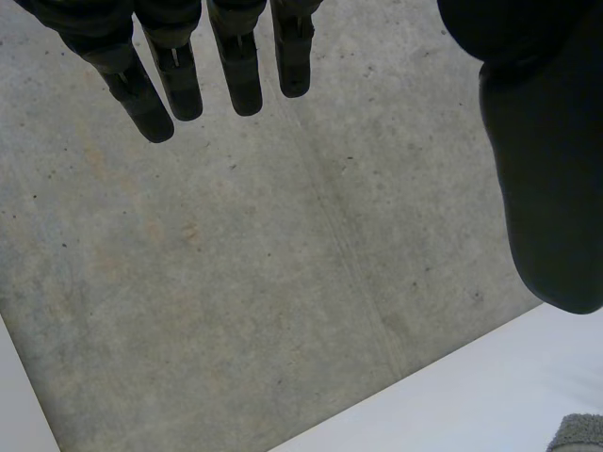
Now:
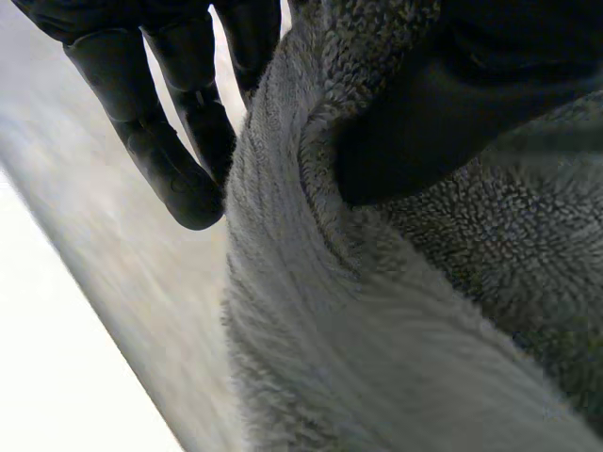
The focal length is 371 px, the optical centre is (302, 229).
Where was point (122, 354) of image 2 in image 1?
out of view
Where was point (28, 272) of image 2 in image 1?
out of view
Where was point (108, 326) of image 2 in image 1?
out of view
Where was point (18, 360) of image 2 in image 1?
out of view
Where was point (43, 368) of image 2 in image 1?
out of view
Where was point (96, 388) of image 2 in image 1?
out of view
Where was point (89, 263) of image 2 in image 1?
out of view
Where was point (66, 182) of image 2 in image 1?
out of view
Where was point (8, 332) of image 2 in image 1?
out of view
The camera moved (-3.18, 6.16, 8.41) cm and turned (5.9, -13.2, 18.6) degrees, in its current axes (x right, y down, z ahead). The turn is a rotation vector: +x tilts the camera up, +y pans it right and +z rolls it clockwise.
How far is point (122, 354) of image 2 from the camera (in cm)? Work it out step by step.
Match in image 1: out of view, so can't triangulate
Estimated depth ≈ 58.6 cm
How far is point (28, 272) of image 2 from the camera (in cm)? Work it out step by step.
Match in image 1: out of view, so can't triangulate
Estimated depth ≈ 61.7 cm
